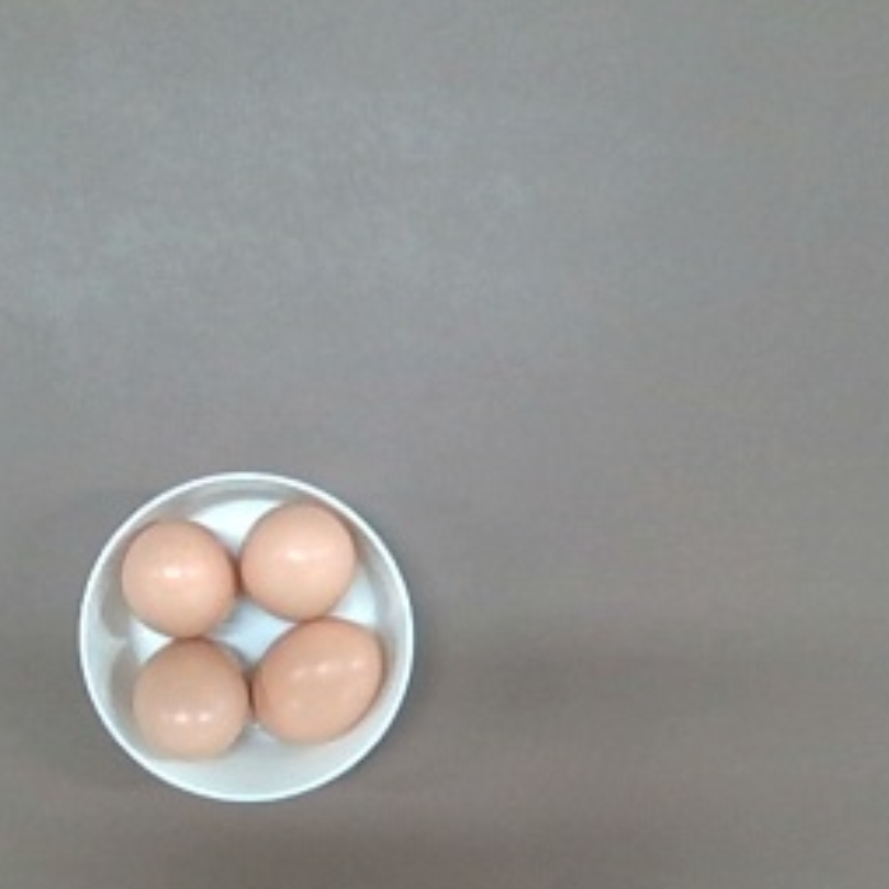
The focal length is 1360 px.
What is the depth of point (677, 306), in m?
0.512
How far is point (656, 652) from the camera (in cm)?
53.5
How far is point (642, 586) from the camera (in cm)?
53.1
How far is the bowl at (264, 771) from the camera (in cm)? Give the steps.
Actual size ≈ 11.9 cm
Edge pixels: (82, 637), (411, 637)
Size in pixels = 411 - 82 = 329 px
Distance = focal length * actual size / size in pixels = 1360 * 11.9 / 329 = 49.2 cm
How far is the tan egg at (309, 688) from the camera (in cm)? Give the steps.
Actual size ≈ 5.2 cm
Edge pixels: (268, 730), (367, 631)
Size in pixels = sqrt((367 - 268)^2 + (730 - 631)^2) = 140 px
Distance = focal length * actual size / size in pixels = 1360 * 5.2 / 140 = 50.5 cm
